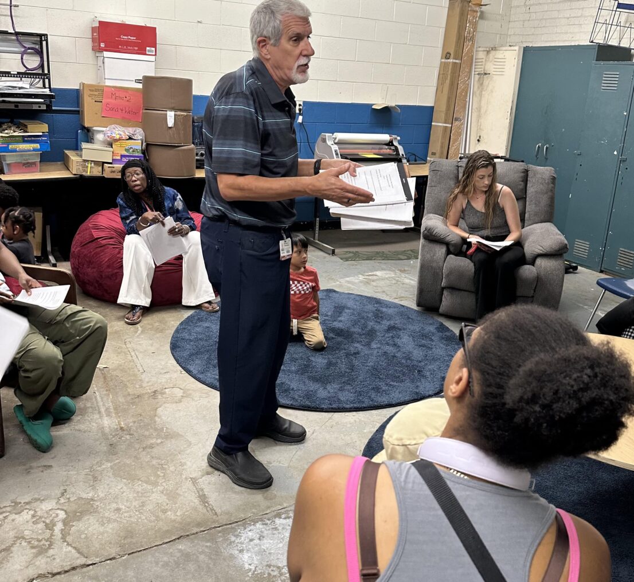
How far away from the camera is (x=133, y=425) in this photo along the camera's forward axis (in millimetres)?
2635

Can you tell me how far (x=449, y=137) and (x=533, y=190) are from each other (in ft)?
7.59

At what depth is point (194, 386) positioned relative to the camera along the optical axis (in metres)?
3.01

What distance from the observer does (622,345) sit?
2482 mm

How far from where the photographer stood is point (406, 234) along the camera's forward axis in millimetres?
6539

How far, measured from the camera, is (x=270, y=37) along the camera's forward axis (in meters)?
1.94

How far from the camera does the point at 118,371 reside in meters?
3.12

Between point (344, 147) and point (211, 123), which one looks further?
point (344, 147)

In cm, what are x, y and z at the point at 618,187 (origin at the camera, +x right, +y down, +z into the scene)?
(252, -86, 524)

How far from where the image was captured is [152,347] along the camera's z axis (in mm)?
3422

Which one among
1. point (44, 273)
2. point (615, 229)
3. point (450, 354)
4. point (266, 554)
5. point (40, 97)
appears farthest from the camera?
point (615, 229)

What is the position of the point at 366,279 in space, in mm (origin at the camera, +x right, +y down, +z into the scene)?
(383, -90, 4887)

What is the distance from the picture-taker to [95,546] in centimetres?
192

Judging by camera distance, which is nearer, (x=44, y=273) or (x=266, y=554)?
(x=266, y=554)

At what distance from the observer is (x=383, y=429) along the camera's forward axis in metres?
2.71

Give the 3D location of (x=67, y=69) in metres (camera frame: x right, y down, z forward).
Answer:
(-1.91, -1.70, 4.78)

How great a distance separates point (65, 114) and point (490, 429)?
15.9 feet

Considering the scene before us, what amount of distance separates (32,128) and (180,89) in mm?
1069

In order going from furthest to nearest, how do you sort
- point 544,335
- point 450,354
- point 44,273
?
point 450,354 → point 44,273 → point 544,335

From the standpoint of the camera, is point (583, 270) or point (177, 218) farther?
point (583, 270)

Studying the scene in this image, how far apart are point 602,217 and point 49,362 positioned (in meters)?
4.72

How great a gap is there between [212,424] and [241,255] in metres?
0.96

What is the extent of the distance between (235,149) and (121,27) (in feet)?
10.8
